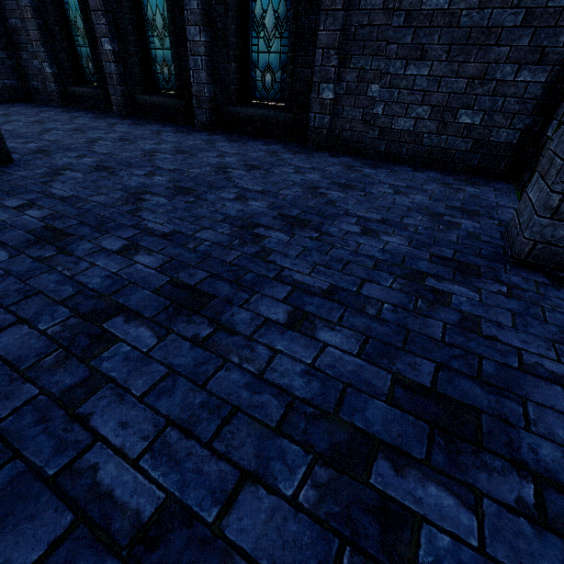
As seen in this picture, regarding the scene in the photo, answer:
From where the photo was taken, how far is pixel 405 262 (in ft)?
7.89

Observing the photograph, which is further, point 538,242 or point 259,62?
point 259,62

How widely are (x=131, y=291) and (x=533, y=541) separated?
2140mm

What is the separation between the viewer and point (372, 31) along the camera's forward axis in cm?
481

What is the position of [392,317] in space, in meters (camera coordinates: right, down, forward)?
(0.68, 0.22, 1.82)

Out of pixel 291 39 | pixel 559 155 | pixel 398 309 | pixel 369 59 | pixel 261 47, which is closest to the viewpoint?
pixel 398 309

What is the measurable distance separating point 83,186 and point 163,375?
3101mm

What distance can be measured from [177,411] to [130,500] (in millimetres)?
324

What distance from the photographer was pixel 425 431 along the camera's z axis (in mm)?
1225

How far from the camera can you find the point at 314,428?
120cm

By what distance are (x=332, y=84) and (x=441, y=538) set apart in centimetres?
625

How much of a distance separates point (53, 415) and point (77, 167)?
4010mm

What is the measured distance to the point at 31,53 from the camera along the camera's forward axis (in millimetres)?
8908

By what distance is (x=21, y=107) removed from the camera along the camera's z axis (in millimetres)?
8604

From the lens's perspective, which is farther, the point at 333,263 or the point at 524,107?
the point at 524,107

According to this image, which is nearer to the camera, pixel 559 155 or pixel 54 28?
pixel 559 155

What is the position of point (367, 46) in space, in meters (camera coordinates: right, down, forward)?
(1.41, -3.88, 4.93)

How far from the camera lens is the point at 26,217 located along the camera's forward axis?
2658mm

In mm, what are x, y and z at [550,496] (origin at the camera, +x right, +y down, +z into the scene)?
(963, 770, 1054)

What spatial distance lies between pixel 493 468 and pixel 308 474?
72 centimetres

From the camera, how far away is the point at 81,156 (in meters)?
4.51

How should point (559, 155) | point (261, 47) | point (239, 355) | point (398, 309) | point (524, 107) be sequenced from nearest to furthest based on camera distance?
point (239, 355)
point (398, 309)
point (559, 155)
point (524, 107)
point (261, 47)

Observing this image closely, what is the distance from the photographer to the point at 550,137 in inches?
151
